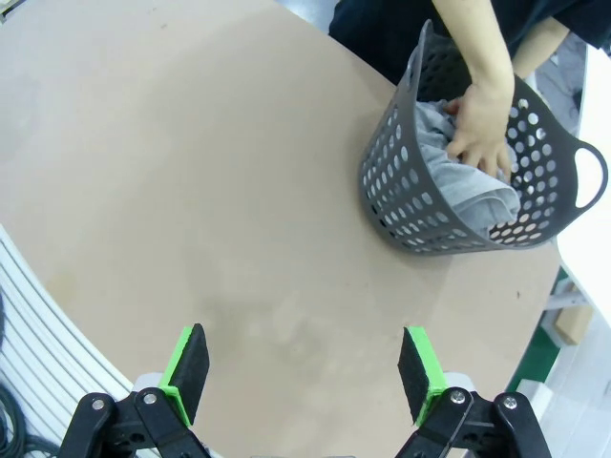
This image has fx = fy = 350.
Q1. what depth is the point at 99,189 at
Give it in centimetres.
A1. 39.8

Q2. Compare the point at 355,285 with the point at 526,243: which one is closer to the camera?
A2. point at 526,243

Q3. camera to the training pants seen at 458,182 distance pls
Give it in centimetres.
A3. 31.5

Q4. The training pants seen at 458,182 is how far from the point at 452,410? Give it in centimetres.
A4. 27.7

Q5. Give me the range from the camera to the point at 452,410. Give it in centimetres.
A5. 8.2

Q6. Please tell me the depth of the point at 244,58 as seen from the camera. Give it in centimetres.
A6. 48.4

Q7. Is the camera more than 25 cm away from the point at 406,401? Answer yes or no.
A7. Yes.

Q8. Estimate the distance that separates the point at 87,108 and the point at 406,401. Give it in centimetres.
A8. 61.9

